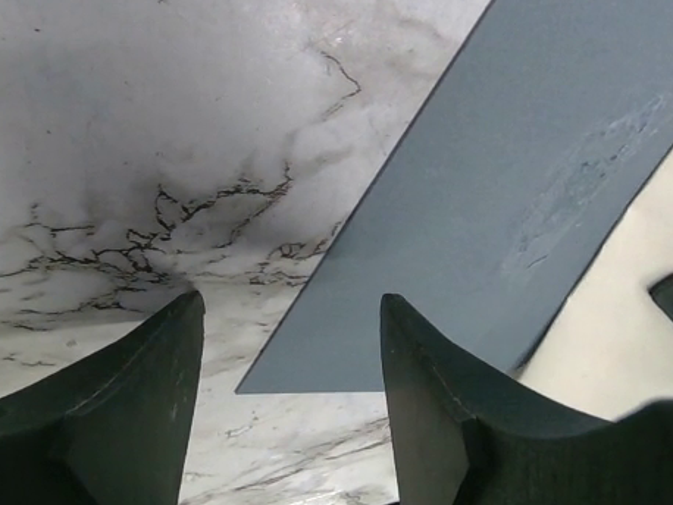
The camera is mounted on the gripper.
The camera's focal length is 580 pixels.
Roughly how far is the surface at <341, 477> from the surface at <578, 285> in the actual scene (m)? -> About 0.14 m.
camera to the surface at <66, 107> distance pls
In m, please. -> 0.10 m or so.
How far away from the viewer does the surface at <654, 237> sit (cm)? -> Estimated at 21 cm.
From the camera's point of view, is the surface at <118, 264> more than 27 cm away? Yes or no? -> no
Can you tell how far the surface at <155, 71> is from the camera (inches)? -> 4 in or so.
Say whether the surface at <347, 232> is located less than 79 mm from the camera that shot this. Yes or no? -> no
